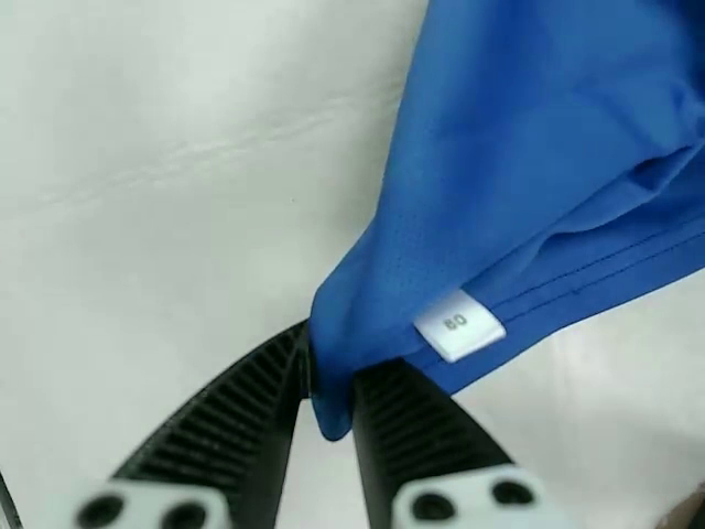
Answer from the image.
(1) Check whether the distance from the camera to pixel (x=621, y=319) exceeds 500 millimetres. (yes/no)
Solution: No
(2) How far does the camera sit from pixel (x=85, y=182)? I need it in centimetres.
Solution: The depth is 29.3 centimetres.
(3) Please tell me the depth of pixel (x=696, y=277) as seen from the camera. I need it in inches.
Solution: Maybe 8.4 inches.
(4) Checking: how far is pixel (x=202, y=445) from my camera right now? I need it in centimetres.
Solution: About 8.8 centimetres.
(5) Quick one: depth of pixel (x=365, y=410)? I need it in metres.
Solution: Depth: 0.104 metres.
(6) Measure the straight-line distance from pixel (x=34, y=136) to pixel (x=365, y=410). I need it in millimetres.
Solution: It's about 293 millimetres.
